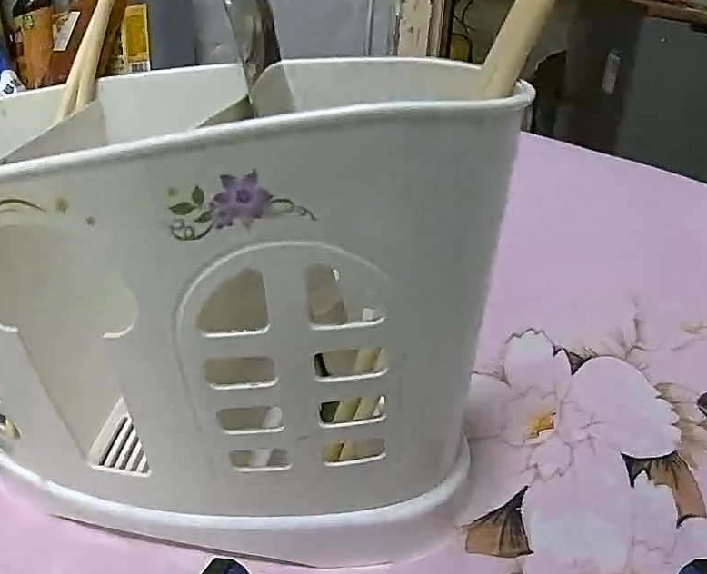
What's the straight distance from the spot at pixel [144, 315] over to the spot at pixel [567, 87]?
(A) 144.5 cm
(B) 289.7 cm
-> A
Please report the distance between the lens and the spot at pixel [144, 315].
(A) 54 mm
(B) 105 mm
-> B
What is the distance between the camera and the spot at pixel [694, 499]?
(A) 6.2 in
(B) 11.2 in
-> A
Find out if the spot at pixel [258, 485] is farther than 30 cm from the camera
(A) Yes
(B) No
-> B
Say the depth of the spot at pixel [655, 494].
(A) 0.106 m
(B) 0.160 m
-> B
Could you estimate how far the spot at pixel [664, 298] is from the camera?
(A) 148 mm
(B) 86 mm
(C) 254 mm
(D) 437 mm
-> C
